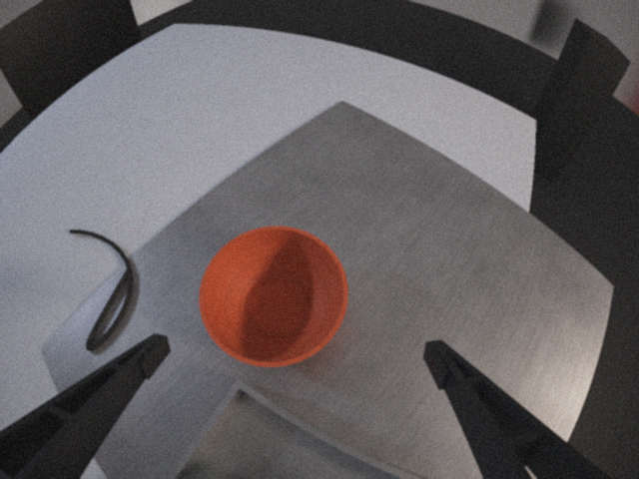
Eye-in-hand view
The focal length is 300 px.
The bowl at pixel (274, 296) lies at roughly 229 mm from the camera.
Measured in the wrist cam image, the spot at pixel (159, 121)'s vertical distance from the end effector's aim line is 140 mm up.
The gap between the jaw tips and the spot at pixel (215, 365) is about 145 mm.
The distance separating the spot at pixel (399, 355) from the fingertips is 145 mm.
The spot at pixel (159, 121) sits 366 mm from the camera.
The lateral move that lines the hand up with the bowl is 28 mm to the left.
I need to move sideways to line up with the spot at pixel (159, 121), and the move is 225 mm to the left.
